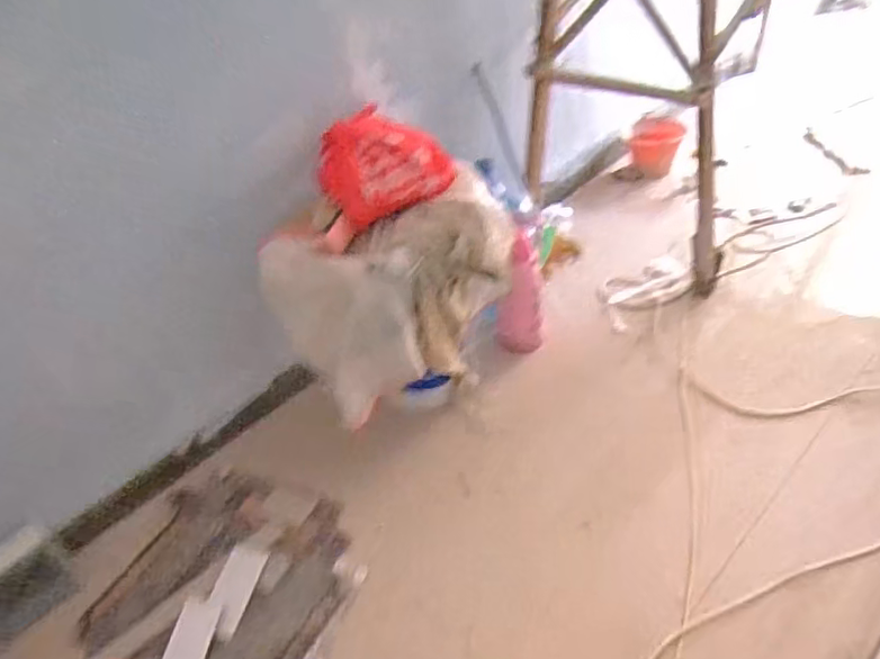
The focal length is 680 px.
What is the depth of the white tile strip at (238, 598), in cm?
154.7
